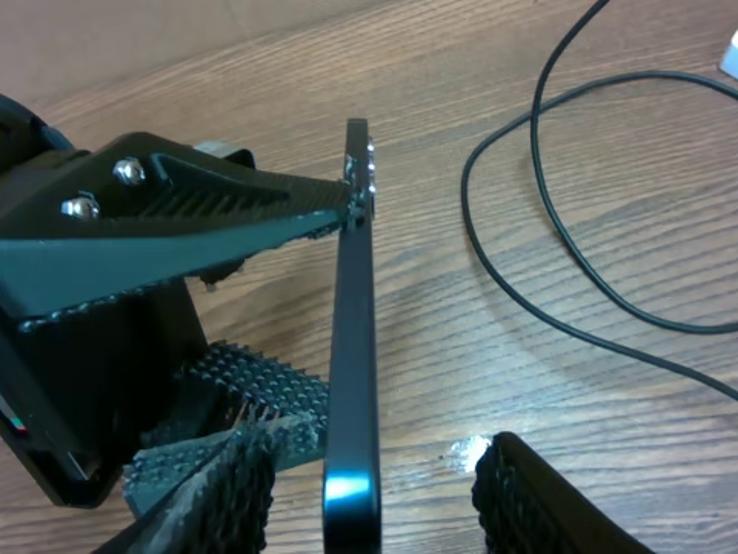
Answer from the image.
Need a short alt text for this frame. Robot gripper by a thin dark bar over a wood-grain table
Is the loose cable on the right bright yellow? No, it's black.
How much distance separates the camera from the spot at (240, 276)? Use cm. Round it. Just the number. 37
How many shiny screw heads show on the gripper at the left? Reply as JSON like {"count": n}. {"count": 2}
